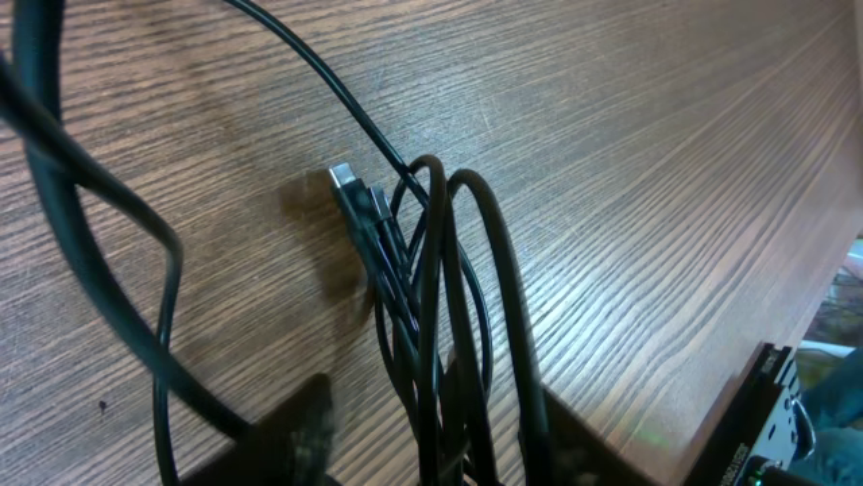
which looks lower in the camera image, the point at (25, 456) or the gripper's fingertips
The point at (25, 456)
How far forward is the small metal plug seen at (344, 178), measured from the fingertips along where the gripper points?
3.1 inches
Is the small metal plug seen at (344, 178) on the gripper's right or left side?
Left
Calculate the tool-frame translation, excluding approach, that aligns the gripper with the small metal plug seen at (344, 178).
1.2 inches to the left, 1.0 inches up
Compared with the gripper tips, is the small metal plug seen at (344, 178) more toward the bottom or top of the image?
Top
